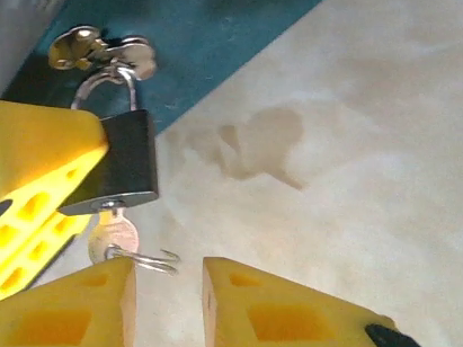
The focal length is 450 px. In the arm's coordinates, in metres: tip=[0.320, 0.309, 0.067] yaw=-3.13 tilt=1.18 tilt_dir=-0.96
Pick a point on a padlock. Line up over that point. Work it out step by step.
Padlock: pixel (123, 183)
Spot straight below the gripper: (332, 284)
Gap right in the picture ≈ -0.034 m
Gap up in the picture ≈ 0.030 m
Picture right, in the arm's axes = (cos(yaw), sin(yaw)) = (cos(-3.13), sin(-3.13)) = (-1.000, -0.012)
Picture up, in the arm's axes = (-sin(yaw), cos(yaw)) = (0.012, -1.000)
Move = gap right * picture right + gap up * picture up = -0.034 * (-1.000, -0.012) + 0.030 * (0.012, -1.000) = (0.034, -0.030) m
Target = tip + move = (0.320, 0.309) + (0.034, -0.030) = (0.354, 0.279) m
Distance to move = sqrt(0.034^2 + (-0.030)^2) = 0.045 m
Lined up before the move (within 0.02 m)? 0.045 >= 0.02, so no
